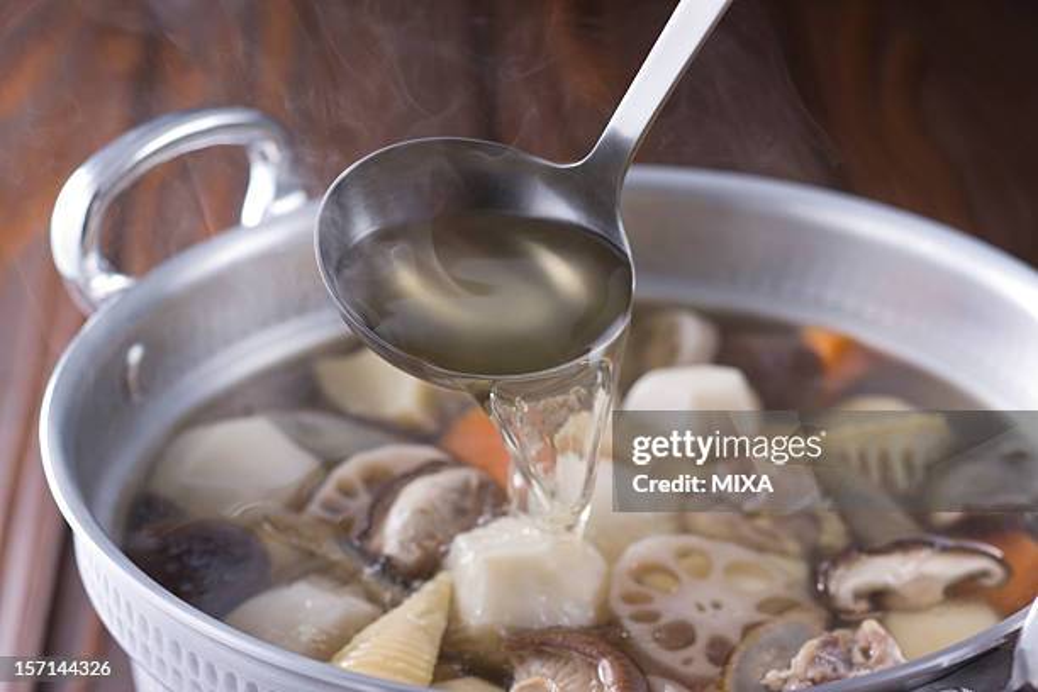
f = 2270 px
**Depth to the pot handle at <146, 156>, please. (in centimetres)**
65.4 cm, roughly.

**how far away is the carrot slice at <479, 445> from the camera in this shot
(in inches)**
The depth is 25.7 in.

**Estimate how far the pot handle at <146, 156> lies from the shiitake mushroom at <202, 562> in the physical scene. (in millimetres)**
approx 125 mm

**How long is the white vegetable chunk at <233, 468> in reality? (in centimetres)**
It's 4.7 cm long.

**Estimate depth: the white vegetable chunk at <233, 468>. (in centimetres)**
64.5 cm from the camera.

